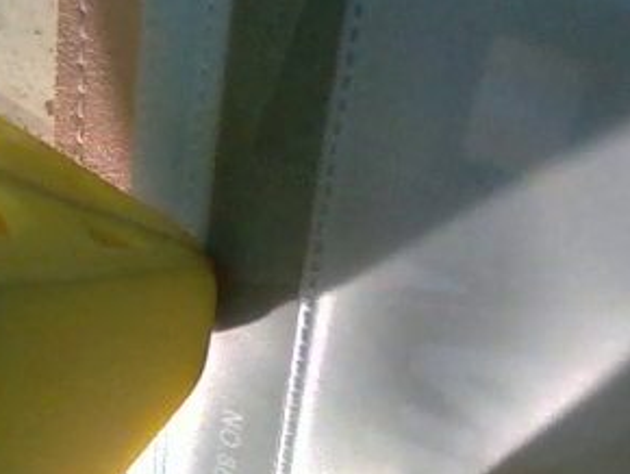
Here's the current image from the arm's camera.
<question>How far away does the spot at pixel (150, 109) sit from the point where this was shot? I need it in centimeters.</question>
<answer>9.4 cm</answer>
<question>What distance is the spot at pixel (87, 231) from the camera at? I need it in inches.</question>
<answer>3.0 in</answer>
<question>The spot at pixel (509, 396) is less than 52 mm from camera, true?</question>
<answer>no</answer>
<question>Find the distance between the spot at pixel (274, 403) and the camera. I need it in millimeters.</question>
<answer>103 mm</answer>
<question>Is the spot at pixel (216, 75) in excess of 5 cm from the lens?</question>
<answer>yes</answer>
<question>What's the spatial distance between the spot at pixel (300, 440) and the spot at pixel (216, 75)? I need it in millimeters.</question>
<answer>45 mm</answer>
